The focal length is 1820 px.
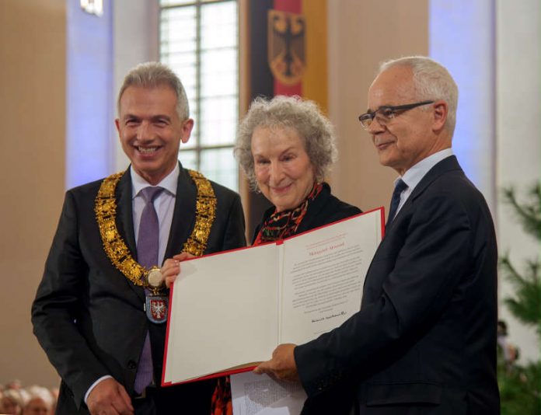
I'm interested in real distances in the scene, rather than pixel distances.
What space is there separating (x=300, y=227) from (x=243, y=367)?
92cm

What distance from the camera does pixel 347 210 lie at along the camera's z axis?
284 inches

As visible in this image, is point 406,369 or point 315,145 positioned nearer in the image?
point 406,369

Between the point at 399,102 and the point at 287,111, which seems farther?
the point at 287,111

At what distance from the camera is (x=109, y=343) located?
6918 millimetres

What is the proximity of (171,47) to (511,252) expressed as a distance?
25.6ft

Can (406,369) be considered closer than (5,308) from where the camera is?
Yes

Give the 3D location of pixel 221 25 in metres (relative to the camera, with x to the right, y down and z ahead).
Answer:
(-0.71, -2.65, 26.42)

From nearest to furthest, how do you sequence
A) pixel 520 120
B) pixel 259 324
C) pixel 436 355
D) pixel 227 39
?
pixel 436 355
pixel 259 324
pixel 520 120
pixel 227 39

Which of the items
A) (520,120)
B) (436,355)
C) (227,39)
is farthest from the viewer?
(227,39)

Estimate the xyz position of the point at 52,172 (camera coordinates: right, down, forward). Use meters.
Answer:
(-2.76, -0.45, 23.06)

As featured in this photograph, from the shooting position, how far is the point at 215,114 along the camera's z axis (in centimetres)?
2608

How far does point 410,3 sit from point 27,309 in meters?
6.04

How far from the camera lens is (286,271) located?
661 centimetres

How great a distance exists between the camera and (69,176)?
23203 mm

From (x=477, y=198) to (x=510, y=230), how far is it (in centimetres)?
1544

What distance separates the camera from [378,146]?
20.5 feet

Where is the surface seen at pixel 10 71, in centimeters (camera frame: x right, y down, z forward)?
(-331, -173, 2319)

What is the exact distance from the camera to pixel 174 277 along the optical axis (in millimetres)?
6875

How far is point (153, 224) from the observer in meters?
7.30

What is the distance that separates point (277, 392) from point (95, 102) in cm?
1793

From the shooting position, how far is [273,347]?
6355 millimetres

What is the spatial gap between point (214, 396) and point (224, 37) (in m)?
19.5
